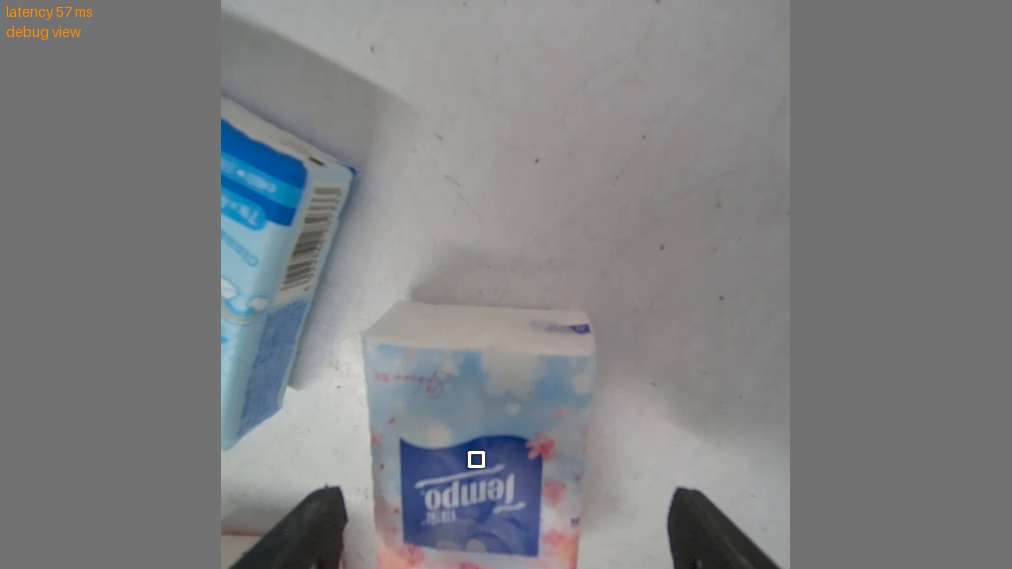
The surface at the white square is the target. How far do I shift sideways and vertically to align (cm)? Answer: left: 0.8 cm; up: 1.5 cm
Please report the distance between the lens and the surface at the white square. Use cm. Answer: approx. 9.0 cm
